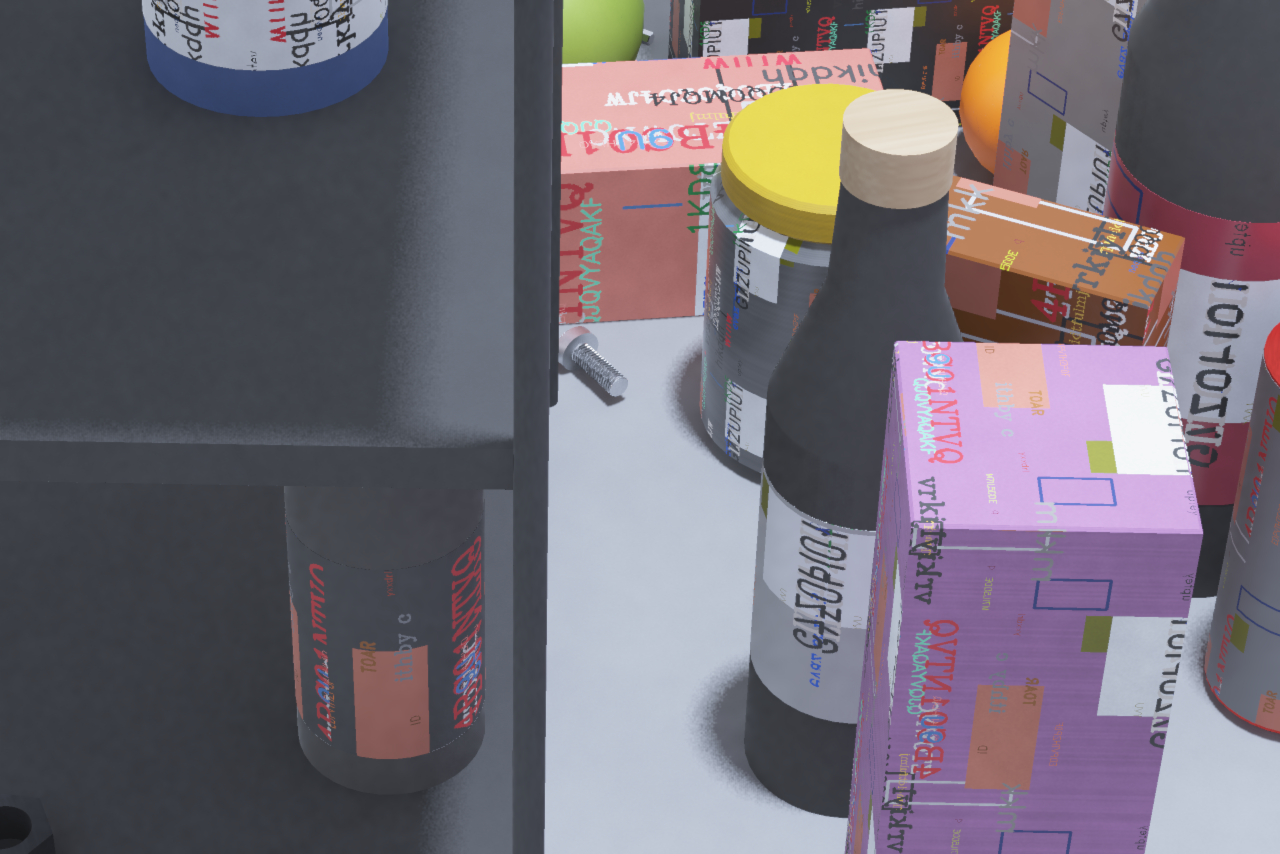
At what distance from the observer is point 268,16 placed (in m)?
0.861

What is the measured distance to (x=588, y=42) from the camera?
120.6cm

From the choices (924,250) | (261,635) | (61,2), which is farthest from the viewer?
(261,635)

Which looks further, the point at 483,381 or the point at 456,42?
the point at 456,42

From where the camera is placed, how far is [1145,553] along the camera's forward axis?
764 millimetres

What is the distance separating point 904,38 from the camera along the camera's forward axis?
122.5cm

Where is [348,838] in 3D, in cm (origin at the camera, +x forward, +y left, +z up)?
(95.0, 8.4, -11.9)

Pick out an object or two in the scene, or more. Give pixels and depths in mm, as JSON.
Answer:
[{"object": "bottle", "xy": [842, 444], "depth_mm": 890}]

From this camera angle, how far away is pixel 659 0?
1.319 metres

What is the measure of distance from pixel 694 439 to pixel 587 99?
0.425ft

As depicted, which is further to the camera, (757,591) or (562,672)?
(562,672)

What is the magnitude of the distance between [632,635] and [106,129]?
0.848 feet

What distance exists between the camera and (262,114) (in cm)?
88.1

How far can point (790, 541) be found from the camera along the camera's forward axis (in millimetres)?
920

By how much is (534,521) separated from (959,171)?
1.588 ft

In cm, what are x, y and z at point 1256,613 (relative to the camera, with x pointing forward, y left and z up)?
(98.3, -18.5, -5.6)

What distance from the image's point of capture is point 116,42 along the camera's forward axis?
90.7 cm

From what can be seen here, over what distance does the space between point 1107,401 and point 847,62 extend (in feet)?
1.301
